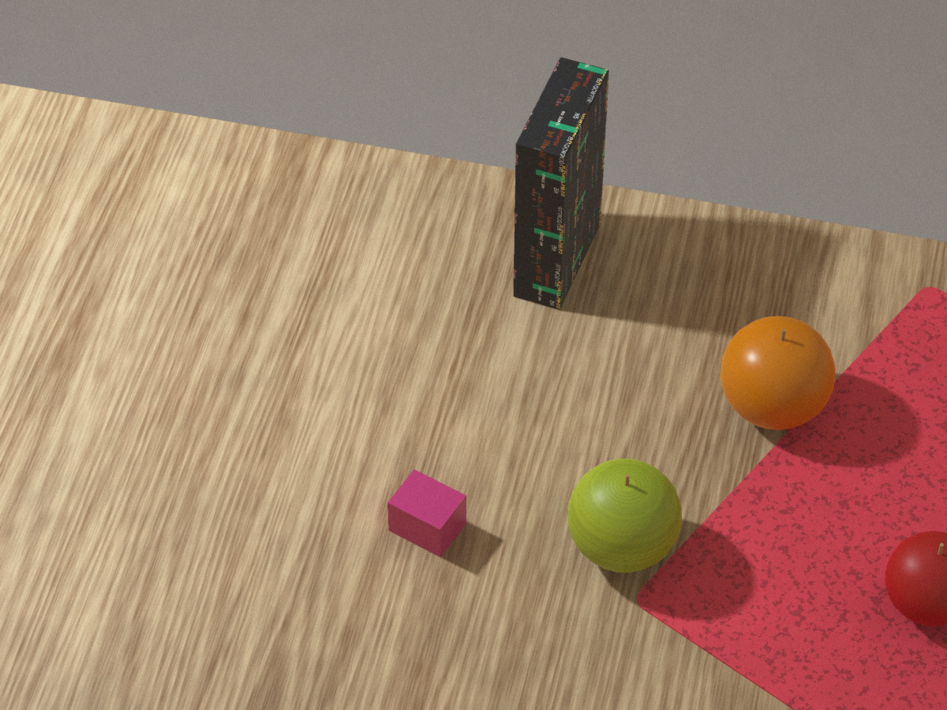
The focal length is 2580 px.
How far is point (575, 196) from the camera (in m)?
1.837
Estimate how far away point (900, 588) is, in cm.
169.3
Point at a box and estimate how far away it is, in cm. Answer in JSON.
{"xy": [559, 182], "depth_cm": 179.2}
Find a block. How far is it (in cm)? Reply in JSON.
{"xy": [427, 513], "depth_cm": 174.3}
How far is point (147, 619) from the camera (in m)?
1.729
